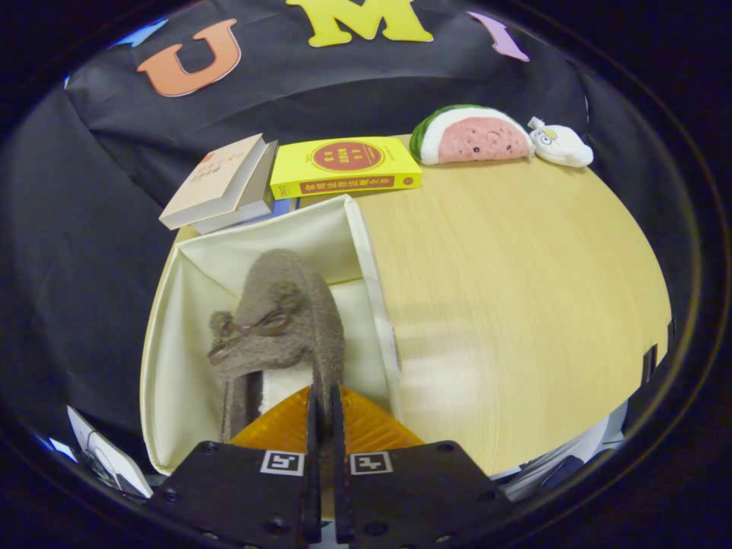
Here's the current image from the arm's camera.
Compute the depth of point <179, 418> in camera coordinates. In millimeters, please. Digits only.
126

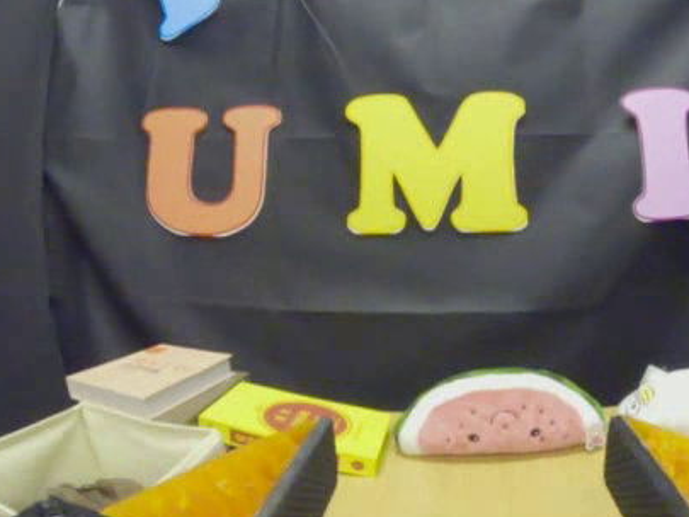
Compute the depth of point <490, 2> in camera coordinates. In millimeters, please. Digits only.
999

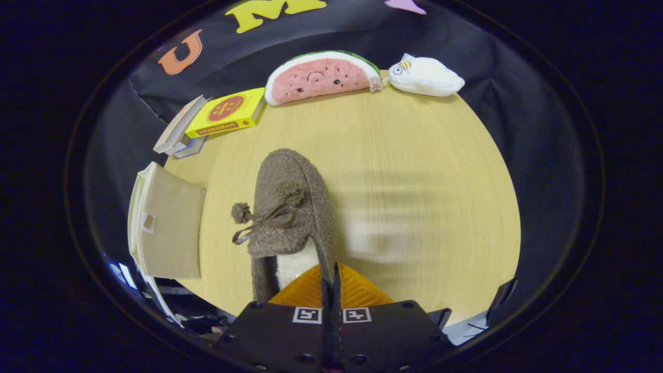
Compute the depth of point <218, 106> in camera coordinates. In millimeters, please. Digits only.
377

